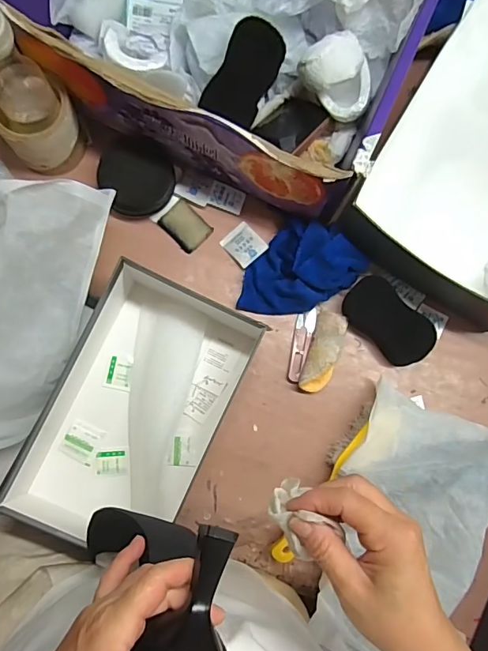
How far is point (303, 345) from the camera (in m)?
0.591
